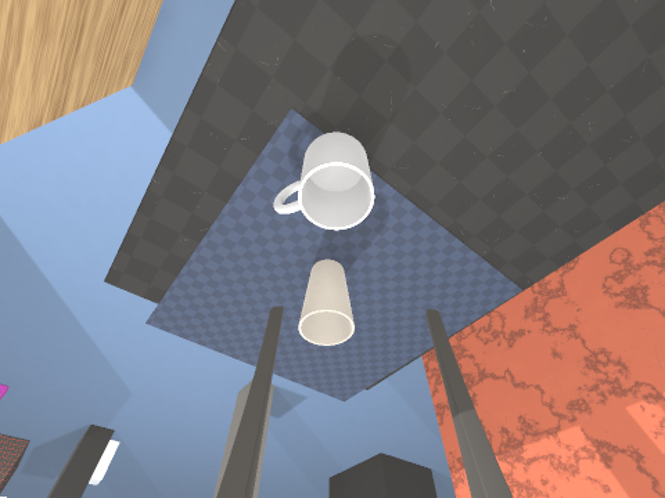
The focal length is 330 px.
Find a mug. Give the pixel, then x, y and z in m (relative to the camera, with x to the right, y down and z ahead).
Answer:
(331,186), at (0.001, -0.077, 0.395)

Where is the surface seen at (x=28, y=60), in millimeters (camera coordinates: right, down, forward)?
(-461, -289, 508)

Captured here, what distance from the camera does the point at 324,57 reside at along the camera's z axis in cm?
31.7

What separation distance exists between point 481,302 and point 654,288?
1.096 feet

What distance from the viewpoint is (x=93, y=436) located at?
7.031 ft

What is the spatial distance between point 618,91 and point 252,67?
37.5 cm

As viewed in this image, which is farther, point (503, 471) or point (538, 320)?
point (538, 320)

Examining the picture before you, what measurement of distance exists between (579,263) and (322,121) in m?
0.669

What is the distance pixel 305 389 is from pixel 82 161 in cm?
153.3

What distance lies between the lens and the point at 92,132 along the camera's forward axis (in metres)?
0.999

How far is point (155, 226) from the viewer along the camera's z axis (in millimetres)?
439

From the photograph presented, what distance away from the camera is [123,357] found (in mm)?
1716

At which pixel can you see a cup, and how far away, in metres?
(327, 298), 0.400 metres

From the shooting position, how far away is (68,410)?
6.761 feet

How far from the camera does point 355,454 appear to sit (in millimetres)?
2497

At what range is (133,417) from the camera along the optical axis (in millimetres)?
2118

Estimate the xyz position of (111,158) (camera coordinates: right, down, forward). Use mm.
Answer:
(-695, -289, 1050)

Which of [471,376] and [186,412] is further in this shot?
[186,412]

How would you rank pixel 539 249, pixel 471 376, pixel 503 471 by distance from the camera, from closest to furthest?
pixel 539 249 → pixel 503 471 → pixel 471 376
